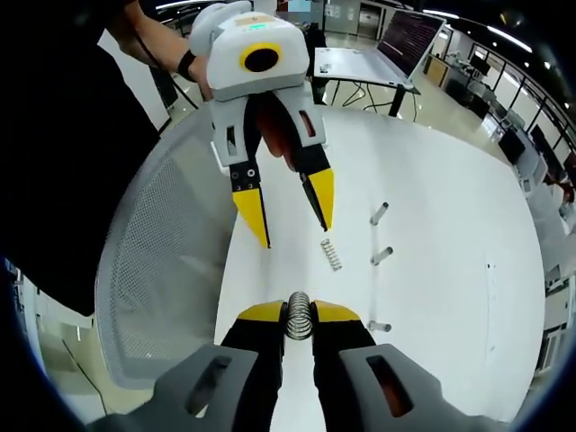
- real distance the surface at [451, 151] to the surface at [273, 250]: 25.0 inches.
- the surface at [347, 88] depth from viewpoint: 75.3 inches.
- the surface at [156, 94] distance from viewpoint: 54.6 inches.
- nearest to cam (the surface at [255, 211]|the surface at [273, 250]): The surface at [255, 211].
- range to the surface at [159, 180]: 9.2 inches.
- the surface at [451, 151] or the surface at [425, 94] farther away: The surface at [425, 94].
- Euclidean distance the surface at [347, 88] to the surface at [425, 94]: 74.6 inches.
